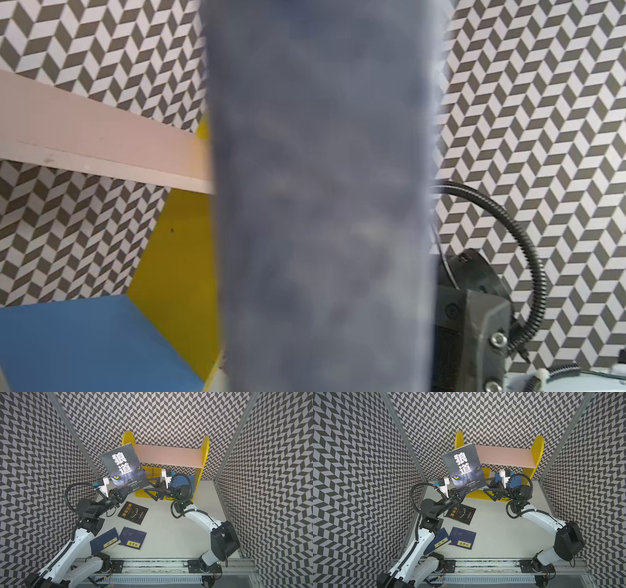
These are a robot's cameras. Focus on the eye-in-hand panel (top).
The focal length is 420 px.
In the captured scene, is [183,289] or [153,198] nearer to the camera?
[183,289]

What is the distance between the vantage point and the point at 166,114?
685 mm

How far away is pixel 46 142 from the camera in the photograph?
0.271 m

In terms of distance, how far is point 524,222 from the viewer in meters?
0.721

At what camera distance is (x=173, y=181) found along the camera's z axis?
359 millimetres

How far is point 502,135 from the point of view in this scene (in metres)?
0.726

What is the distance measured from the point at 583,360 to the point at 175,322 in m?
0.629

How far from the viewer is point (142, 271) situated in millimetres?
613

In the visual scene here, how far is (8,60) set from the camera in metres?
0.450

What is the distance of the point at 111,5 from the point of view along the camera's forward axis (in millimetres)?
520

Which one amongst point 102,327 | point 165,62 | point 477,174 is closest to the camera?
point 102,327

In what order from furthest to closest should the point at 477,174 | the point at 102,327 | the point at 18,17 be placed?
the point at 477,174 > the point at 102,327 > the point at 18,17

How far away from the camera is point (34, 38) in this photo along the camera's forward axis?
0.462m

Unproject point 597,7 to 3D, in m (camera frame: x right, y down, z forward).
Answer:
(0.461, -0.290, 0.675)

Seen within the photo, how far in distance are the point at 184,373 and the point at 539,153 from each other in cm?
62.7

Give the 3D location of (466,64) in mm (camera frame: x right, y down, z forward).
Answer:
(273, -220, 740)

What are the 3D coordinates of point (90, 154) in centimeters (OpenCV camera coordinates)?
(-16.0, -2.8, 29.4)

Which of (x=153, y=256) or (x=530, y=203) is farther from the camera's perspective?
(x=530, y=203)

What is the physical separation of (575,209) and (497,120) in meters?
0.177

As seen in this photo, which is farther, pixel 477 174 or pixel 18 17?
pixel 477 174

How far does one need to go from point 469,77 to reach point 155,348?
639 mm

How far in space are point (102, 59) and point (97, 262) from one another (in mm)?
325

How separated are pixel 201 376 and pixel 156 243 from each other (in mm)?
181
